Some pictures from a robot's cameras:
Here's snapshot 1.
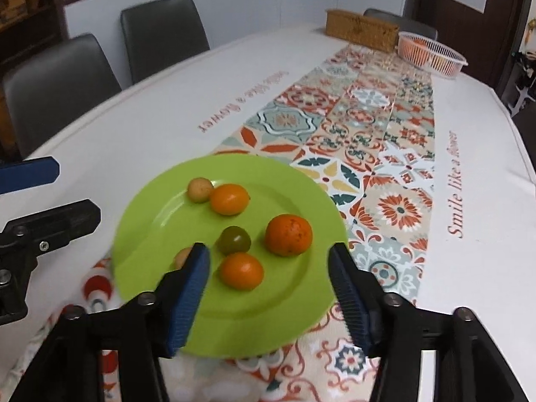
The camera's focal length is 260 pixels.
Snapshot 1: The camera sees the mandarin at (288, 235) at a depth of 21.3 cm.
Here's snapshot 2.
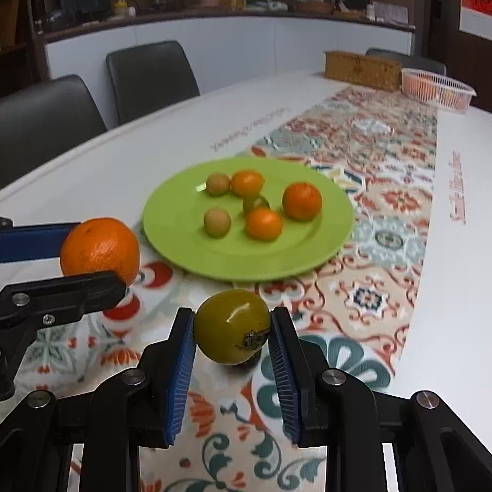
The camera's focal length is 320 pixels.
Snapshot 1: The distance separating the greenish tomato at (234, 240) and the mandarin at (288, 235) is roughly 4.5 cm.
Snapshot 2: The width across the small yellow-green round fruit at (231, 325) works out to 2.7 cm.
